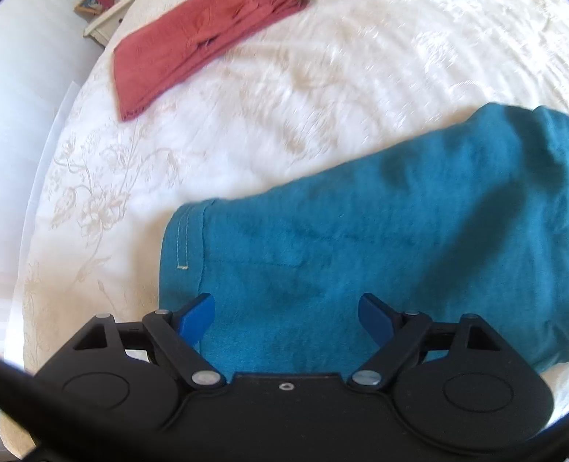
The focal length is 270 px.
The camera is separated from the surface at [440, 48] by 0.21 m.
The camera is separated from the surface at [517, 277] by 0.14 m.
The camera is separated from the surface at [425, 48] by 0.21 m.
The camera is separated from the surface at [464, 414] by 0.04 m.
